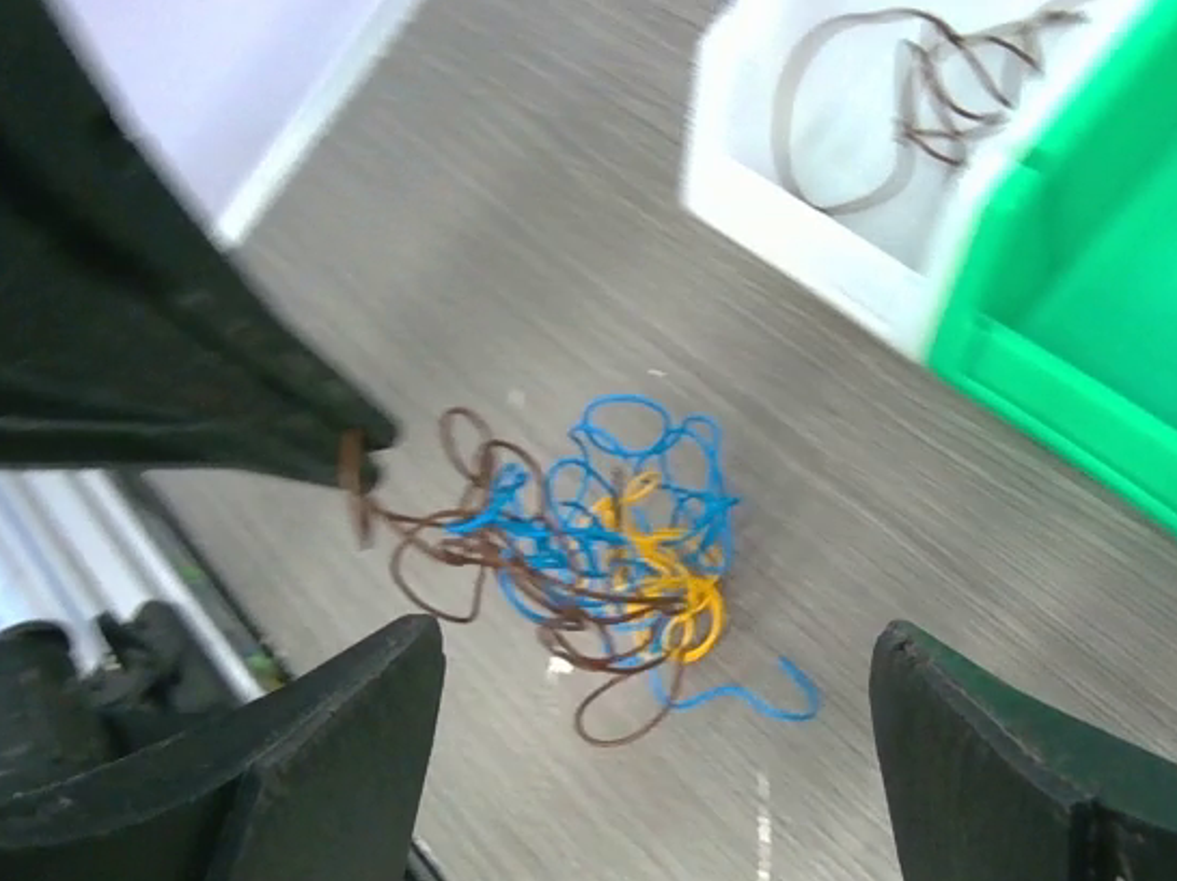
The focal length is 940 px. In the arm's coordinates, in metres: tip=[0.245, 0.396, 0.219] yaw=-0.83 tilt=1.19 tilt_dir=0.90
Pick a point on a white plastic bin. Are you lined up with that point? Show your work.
White plastic bin: at (871, 257)
Spot straight below the gripper: (877, 726)
Gap right in the image ≈ 0.019 m
Gap up in the image ≈ 0.155 m
Image right, in the arm's axes = (cos(yaw), sin(yaw)) = (cos(-0.83), sin(-0.83)) = (0.675, -0.738)
Image up, in the arm's axes = (-sin(yaw), cos(yaw)) = (0.738, 0.675)
Move = gap right · image right + gap up · image up = 0.019 · (0.675, -0.738) + 0.155 · (0.738, 0.675) = (0.127, 0.091) m
Goal = tip + move = (0.245, 0.396) + (0.127, 0.091) = (0.372, 0.487) m
Distance to move = √(0.127² + 0.091²) = 0.156 m
Lined up (within 0.02 m)? 0.156 ≥ 0.02, so no
